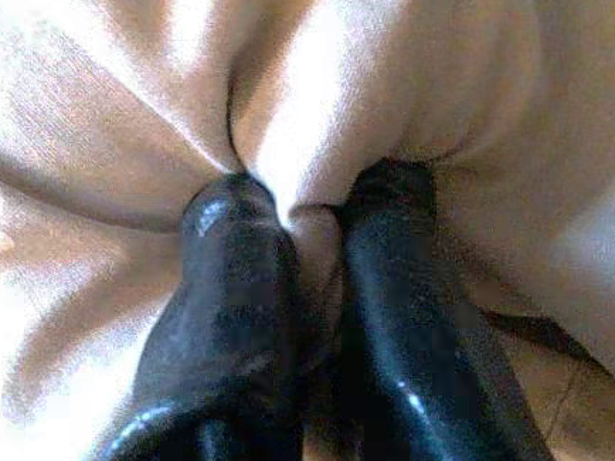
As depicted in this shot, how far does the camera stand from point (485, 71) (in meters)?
0.072

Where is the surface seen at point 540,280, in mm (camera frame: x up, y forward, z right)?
(-8, 88, 37)

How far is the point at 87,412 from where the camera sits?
8.1 centimetres

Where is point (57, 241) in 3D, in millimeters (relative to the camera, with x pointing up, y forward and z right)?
(-2, 85, -38)

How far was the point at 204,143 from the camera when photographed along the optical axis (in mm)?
75

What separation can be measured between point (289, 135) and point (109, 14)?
0.087 ft

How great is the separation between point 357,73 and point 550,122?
32 mm

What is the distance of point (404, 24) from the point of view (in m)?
0.064

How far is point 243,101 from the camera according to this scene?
0.073 m

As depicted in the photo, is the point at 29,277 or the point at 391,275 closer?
the point at 391,275

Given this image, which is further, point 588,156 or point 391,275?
point 588,156

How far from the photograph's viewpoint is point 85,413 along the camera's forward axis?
81 millimetres

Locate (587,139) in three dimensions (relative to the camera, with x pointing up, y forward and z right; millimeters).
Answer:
(13, 80, 40)

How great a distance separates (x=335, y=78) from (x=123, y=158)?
0.034 meters

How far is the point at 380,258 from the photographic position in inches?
2.45

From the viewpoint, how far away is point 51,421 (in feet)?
0.268

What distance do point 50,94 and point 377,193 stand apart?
0.154ft

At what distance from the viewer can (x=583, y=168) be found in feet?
0.268

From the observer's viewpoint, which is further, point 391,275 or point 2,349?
point 2,349
